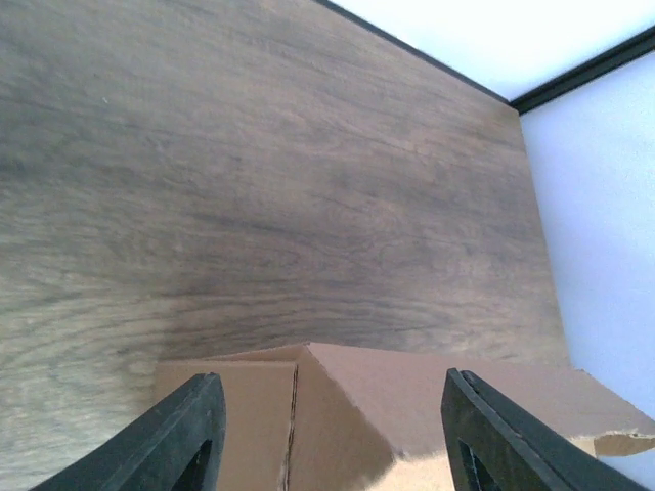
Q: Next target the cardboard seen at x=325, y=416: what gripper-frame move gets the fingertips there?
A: Left 3 millimetres / down 36 millimetres / forward 26 millimetres.
